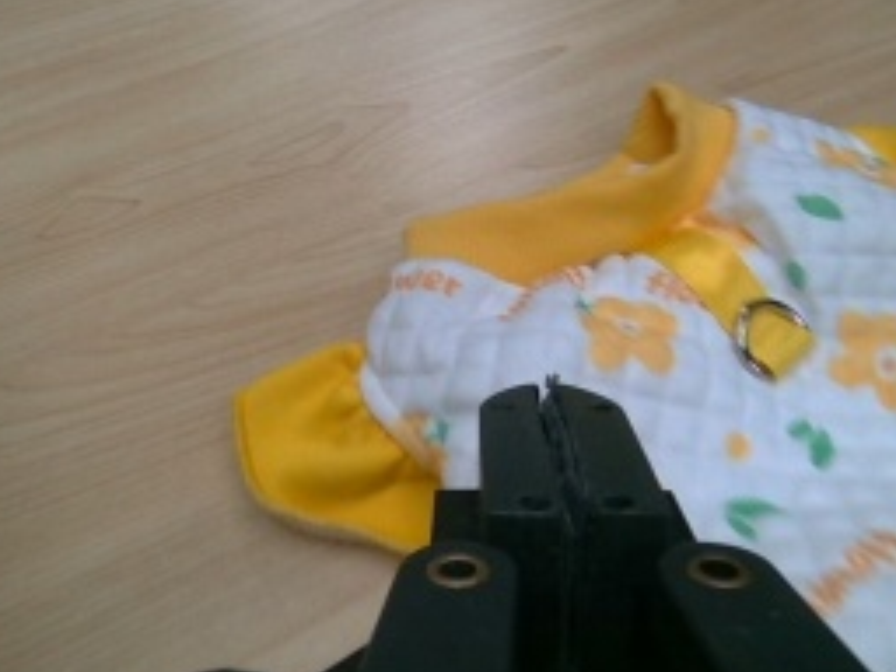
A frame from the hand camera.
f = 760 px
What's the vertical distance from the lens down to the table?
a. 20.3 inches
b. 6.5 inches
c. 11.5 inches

b

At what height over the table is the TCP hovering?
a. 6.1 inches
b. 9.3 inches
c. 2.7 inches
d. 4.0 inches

c

